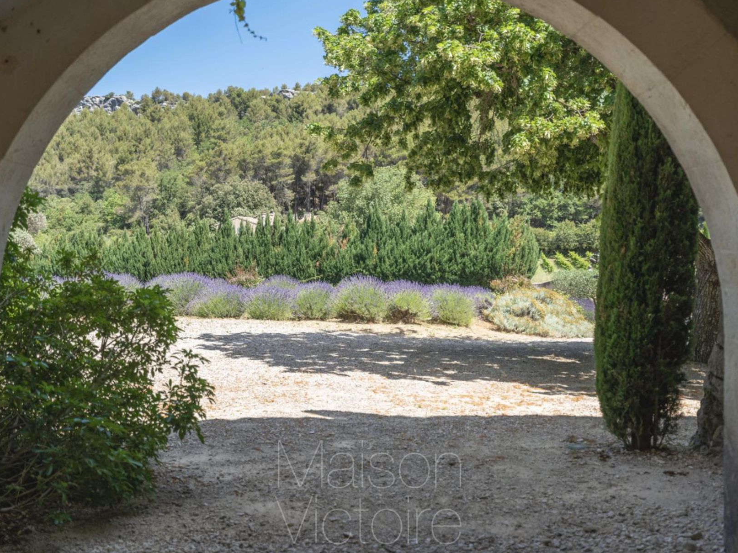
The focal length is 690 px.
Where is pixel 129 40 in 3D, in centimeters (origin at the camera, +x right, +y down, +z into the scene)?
(-82, -81, 235)

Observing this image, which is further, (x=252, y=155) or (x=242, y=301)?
(x=252, y=155)

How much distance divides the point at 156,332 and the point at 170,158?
1444 inches

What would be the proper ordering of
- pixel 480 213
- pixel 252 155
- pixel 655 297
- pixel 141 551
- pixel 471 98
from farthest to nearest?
pixel 252 155 > pixel 480 213 > pixel 471 98 > pixel 655 297 > pixel 141 551

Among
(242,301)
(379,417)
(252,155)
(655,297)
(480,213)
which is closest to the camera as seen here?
(655,297)

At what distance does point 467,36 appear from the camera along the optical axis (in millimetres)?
8029

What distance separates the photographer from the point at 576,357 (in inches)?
379

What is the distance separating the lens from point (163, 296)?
12.5 ft

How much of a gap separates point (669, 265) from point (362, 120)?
219 inches

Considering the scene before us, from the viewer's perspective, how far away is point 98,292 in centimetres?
370

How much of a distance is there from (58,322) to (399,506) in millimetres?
2091

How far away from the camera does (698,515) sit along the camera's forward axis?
3538 millimetres

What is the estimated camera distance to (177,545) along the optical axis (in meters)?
3.23

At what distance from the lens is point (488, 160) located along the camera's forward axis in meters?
9.35

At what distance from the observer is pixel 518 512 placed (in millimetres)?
3761

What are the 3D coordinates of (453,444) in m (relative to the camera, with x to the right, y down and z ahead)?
(0.64, 1.28, 5.26)

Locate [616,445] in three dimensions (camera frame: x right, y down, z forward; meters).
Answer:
(1.83, 1.25, 5.10)

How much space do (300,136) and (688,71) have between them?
3391cm

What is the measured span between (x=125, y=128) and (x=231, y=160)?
990 centimetres

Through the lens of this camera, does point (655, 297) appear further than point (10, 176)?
Yes

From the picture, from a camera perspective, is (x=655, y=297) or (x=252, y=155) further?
(x=252, y=155)

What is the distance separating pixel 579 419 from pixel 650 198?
2.33 meters

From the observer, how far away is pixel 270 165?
1352 inches
